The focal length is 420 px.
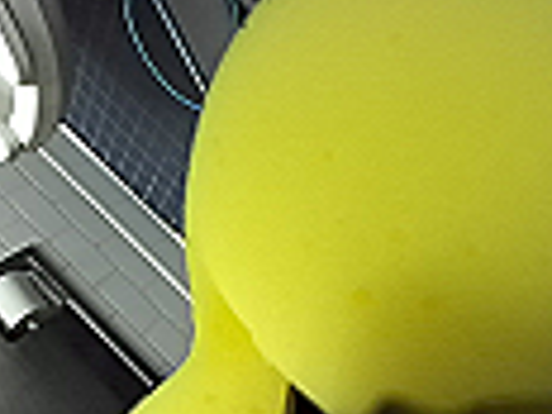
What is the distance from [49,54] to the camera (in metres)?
0.49

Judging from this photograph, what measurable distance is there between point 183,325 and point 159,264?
162mm

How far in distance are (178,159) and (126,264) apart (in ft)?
0.92

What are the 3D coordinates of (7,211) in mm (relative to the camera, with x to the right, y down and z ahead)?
(-619, 11, 928)

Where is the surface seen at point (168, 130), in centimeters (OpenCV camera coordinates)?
(-23.4, -16.6, 89.7)

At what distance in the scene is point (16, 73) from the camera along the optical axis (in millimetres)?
474

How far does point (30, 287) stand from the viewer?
0.84 metres

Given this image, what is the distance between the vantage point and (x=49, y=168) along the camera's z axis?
1025mm

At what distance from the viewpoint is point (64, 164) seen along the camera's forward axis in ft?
3.44

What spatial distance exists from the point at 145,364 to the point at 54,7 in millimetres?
686

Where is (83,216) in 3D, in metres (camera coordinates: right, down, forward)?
(-0.469, 0.023, 0.991)

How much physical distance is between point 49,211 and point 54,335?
29.8cm

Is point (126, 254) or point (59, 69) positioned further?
point (126, 254)

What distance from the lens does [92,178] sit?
1.06 m

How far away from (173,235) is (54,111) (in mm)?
546

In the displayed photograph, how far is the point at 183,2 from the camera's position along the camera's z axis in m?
0.45

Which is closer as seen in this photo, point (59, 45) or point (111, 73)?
point (59, 45)

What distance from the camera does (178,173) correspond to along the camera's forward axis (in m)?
0.95

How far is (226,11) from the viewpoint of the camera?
42.6cm

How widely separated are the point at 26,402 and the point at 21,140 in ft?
1.67
